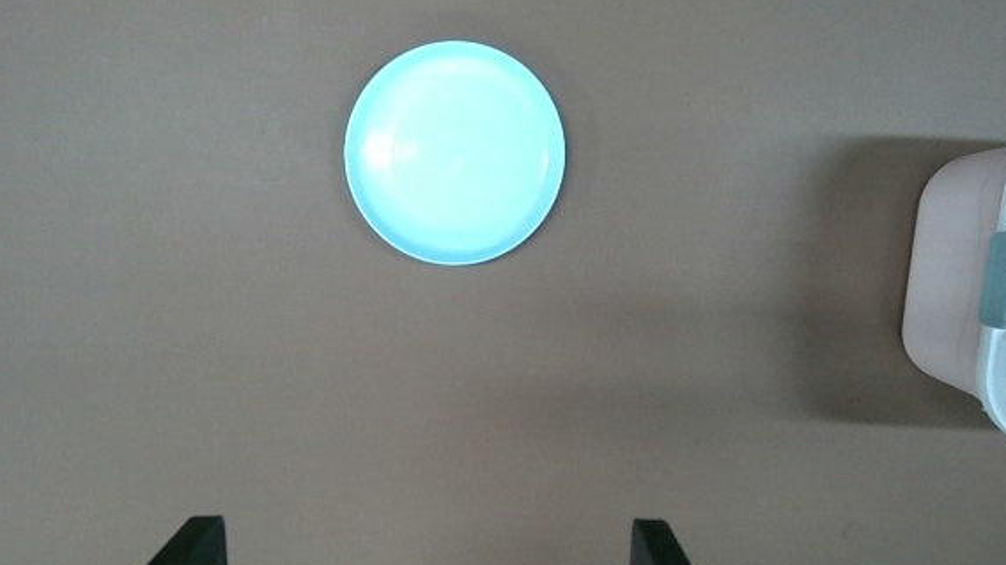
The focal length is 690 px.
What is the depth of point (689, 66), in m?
0.587
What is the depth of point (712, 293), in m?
0.613
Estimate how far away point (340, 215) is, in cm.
60.4
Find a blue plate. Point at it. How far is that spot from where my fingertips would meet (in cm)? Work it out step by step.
Where the fingertips would meet: pixel (428, 557), depth ≈ 16.4 cm
Blue plate: pixel (456, 135), depth ≈ 58.6 cm
Forward = object depth - fingertip depth = 58.6 - 16.4 = 42.2 cm
Right of the fingertips ≈ -0.3 cm
Down from the fingertips ≈ -20.1 cm
Straight-line distance = √(forward² + right² + down²) = √(42.2² + (-0.3)² + (-20.1)²) = 46.7 cm
